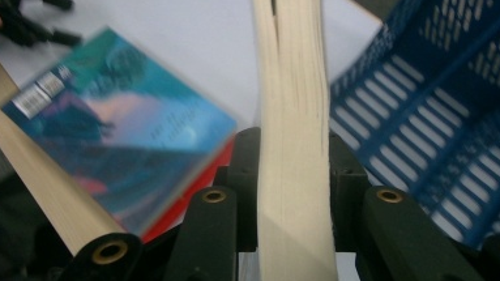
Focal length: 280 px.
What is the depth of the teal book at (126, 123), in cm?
32.3
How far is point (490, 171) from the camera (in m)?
0.38
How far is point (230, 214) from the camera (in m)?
0.07
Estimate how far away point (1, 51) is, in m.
0.43
